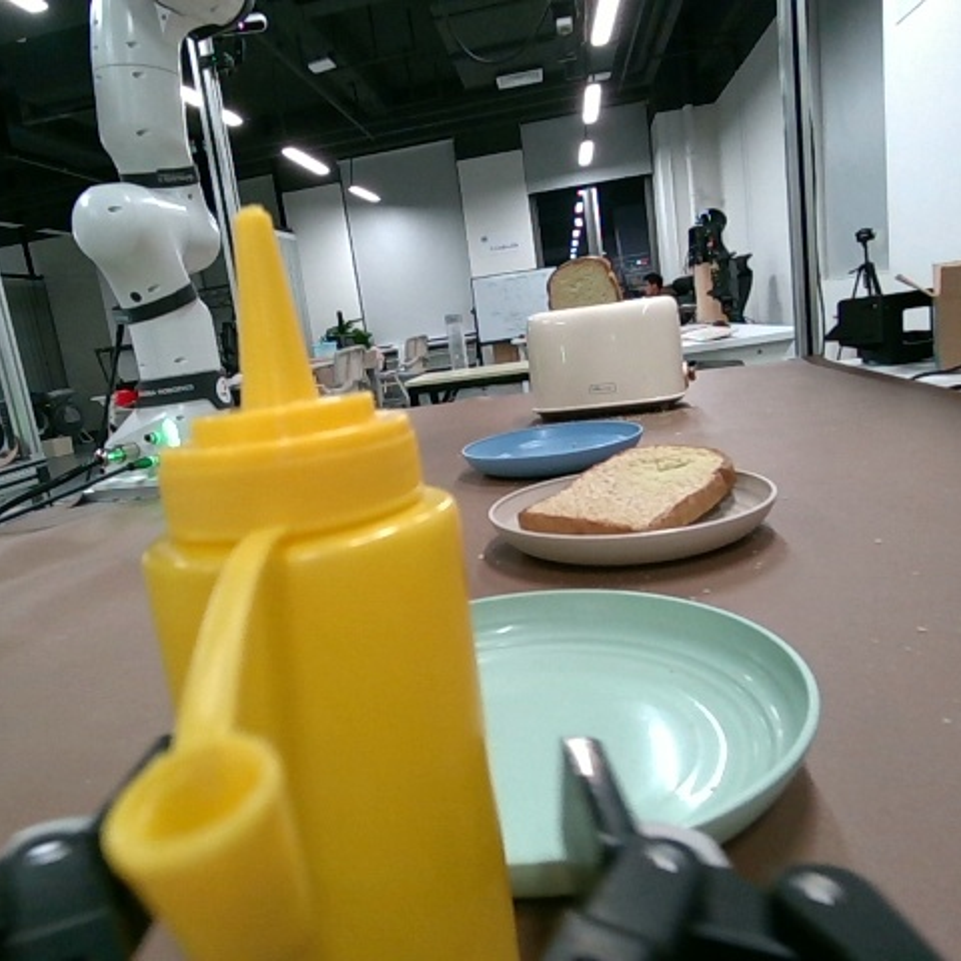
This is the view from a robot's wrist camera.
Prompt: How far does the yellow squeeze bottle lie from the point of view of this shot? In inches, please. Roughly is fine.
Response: Approximately 4 inches

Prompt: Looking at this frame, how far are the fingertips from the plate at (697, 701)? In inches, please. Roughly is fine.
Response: Approximately 7 inches

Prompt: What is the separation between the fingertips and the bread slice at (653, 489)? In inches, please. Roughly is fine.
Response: Approximately 17 inches

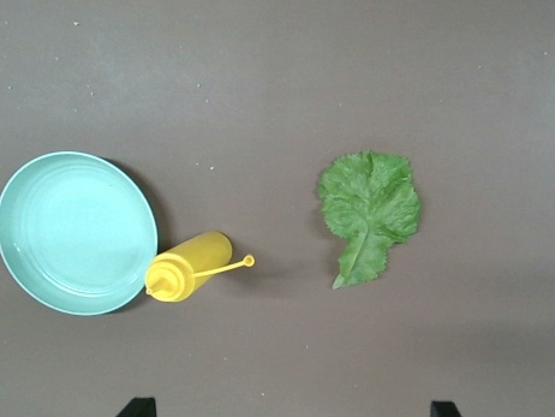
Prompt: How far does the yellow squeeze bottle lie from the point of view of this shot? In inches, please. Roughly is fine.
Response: Approximately 17 inches

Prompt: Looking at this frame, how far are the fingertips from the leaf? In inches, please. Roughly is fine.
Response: Approximately 16 inches

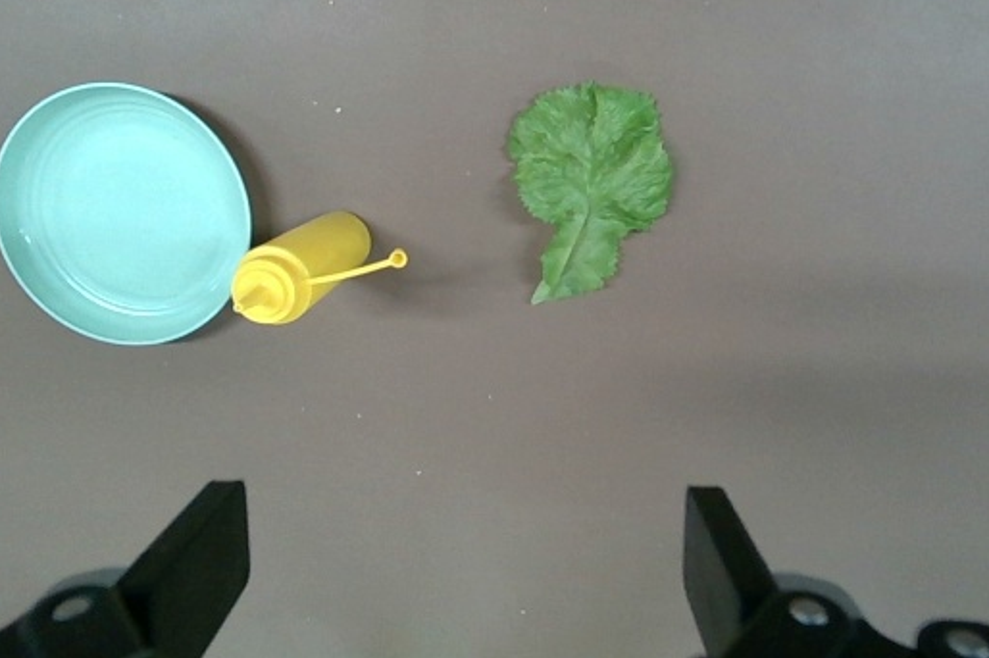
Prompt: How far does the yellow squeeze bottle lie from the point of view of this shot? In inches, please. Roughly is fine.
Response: Approximately 17 inches

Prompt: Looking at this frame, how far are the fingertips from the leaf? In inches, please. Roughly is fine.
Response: Approximately 15 inches

